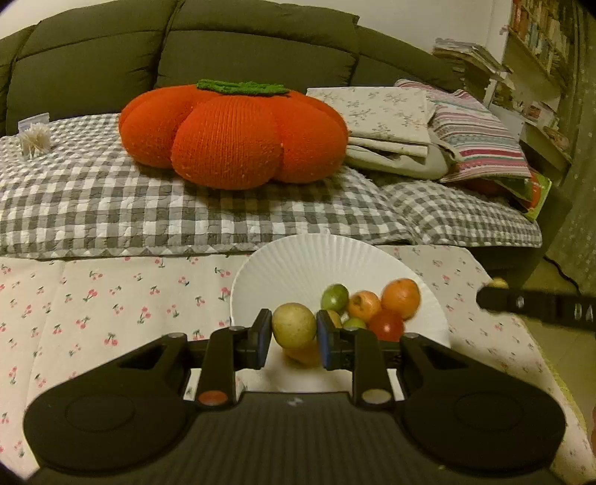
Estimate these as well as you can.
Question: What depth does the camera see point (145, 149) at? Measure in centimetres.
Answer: Estimated at 27.3 centimetres.

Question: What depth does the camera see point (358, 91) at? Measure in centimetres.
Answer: Estimated at 58.7 centimetres.

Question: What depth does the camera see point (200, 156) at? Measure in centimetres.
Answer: Estimated at 26.7 centimetres.

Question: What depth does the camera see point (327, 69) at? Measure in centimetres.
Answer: Estimated at 67.6 centimetres.

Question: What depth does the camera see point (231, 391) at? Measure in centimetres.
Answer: Estimated at 6.4 centimetres.

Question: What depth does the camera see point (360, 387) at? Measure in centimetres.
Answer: Estimated at 6.6 centimetres.

